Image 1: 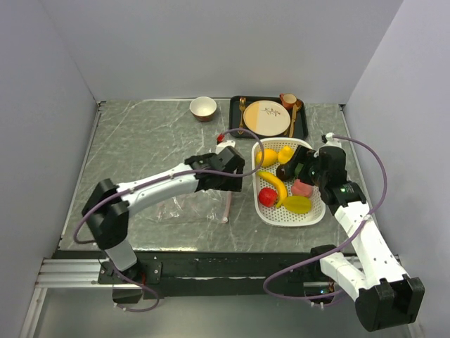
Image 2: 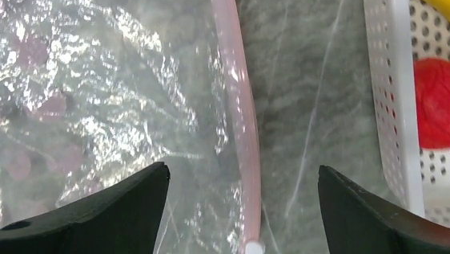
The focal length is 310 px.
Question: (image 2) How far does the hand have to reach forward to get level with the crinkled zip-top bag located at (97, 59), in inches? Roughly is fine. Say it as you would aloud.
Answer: Four inches.

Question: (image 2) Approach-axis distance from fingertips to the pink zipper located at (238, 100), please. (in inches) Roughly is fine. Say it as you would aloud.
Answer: Four inches.

